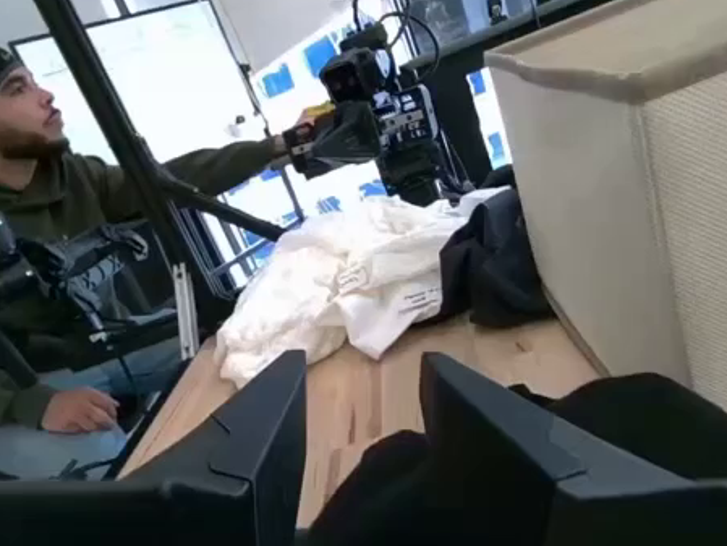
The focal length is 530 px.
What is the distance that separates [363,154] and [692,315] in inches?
15.53

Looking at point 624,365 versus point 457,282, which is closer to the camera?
point 624,365

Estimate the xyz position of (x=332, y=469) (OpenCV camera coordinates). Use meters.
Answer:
(-0.023, 0.144, 0.381)

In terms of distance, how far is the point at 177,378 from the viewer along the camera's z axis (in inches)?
25.78

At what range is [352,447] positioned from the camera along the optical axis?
395 mm

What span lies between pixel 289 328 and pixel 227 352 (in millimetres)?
76

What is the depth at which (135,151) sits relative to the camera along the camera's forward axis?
700 mm

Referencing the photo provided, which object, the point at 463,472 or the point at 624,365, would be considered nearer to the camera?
the point at 463,472

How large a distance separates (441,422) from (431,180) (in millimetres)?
654

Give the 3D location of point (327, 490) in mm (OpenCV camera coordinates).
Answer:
(-26, 151, 362)

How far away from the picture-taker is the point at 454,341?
489mm

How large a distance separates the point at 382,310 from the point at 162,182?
1.302 feet

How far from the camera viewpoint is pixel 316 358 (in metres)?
0.546

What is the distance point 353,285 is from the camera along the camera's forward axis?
579mm

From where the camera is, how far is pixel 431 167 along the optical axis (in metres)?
0.712

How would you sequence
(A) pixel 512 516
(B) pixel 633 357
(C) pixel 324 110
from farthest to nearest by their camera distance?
(C) pixel 324 110
(B) pixel 633 357
(A) pixel 512 516

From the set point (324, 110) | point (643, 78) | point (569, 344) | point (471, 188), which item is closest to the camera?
point (643, 78)

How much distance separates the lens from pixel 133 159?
703mm

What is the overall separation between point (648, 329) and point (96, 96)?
0.678 meters

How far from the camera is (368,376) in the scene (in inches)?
19.13

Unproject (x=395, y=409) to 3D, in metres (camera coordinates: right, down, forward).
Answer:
(0.024, 0.109, 0.422)

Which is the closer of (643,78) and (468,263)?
(643,78)

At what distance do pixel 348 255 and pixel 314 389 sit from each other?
0.185m
